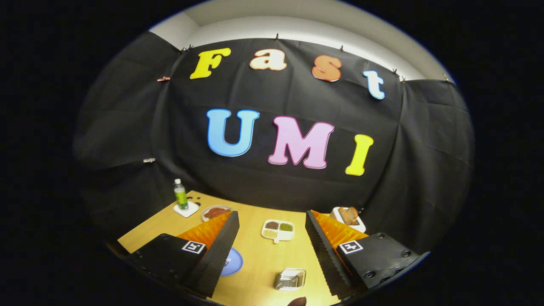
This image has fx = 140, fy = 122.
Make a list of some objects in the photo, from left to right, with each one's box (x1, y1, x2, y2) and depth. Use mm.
1. green plastic bottle: [174, 178, 188, 210], 587 mm
2. white square coaster: [174, 201, 200, 218], 665 mm
3. brown food: [204, 207, 230, 219], 645 mm
4. colorful letter: [207, 109, 260, 157], 753 mm
5. colorful letter: [249, 49, 287, 71], 652 mm
6. white divided tray: [261, 219, 295, 244], 558 mm
7. colorful letter: [268, 116, 334, 169], 765 mm
8. colorful letter: [312, 55, 342, 82], 653 mm
9. brown food: [339, 207, 358, 225], 482 mm
10. colorful letter: [345, 134, 374, 176], 759 mm
11. colorful letter: [363, 71, 385, 99], 640 mm

